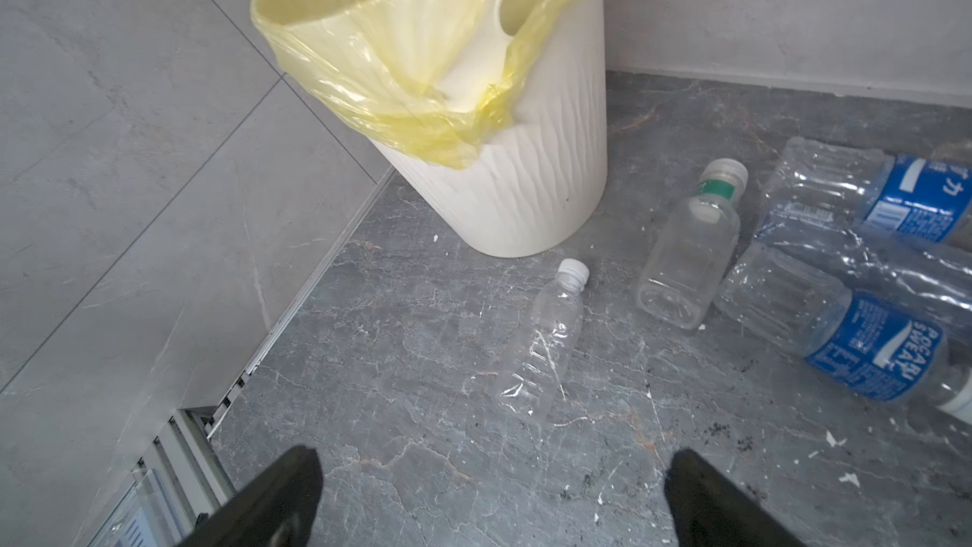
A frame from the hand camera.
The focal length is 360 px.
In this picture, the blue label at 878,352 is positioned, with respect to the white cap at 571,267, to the right.
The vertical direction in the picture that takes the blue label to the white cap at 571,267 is up.
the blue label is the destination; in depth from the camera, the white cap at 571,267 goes closer
